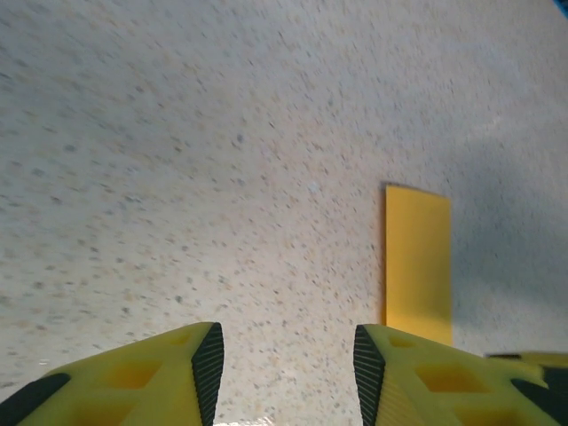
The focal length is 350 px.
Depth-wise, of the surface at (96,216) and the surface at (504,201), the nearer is the surface at (96,216).
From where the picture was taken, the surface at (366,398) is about 8 cm away.
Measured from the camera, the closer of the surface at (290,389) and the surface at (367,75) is the surface at (290,389).
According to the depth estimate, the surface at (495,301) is 37 cm from the camera.
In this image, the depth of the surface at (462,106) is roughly 36 cm.
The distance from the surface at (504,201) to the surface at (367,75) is 23 cm.
